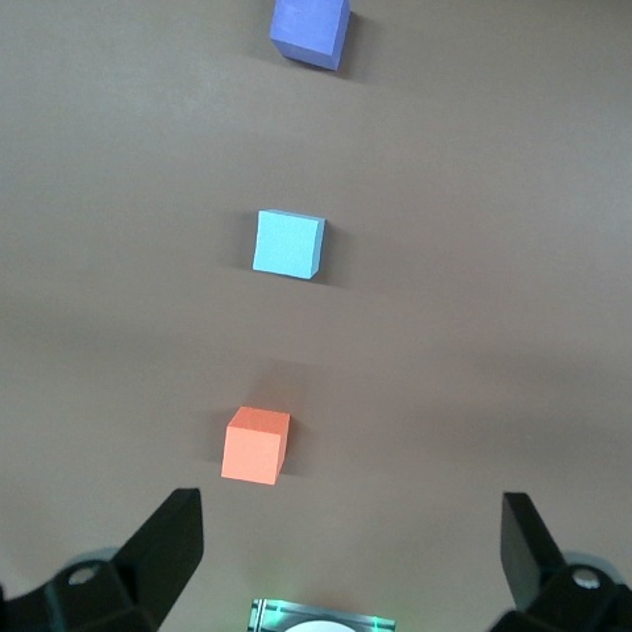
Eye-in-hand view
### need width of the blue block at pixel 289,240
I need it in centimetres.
6.2 centimetres.

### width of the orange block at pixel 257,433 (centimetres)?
6.6 centimetres.

